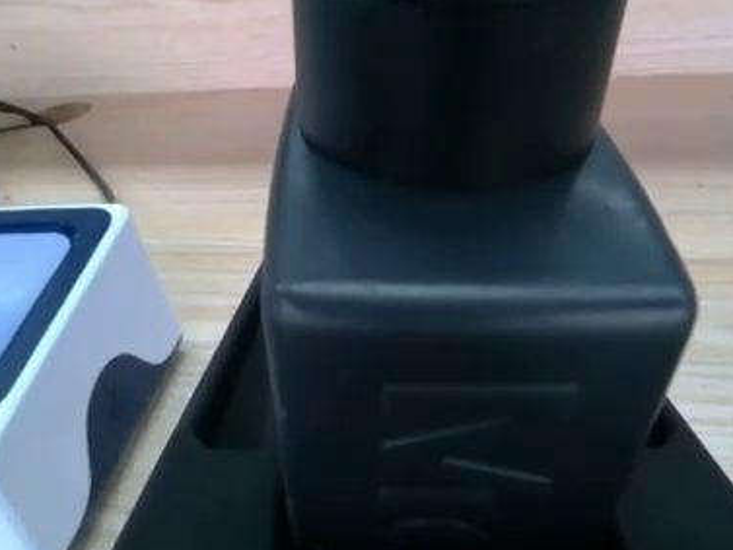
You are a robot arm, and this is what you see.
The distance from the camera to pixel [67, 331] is 18.7 cm.
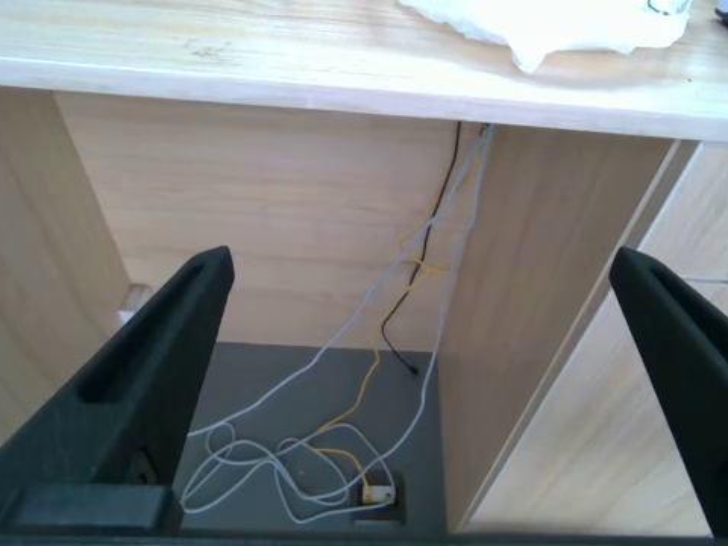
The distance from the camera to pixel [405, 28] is 39.0 cm.
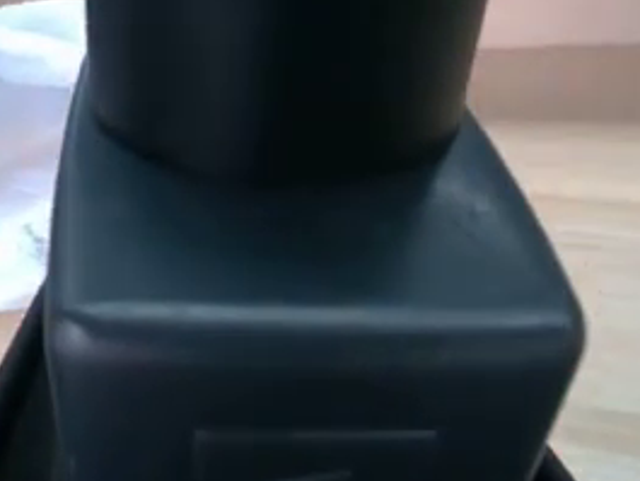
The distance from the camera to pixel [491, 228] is 6.5 cm.
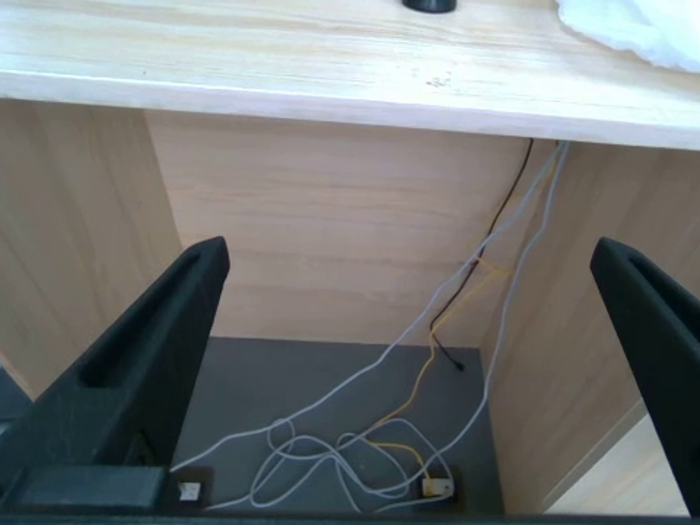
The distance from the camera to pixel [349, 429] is 112.9 cm.
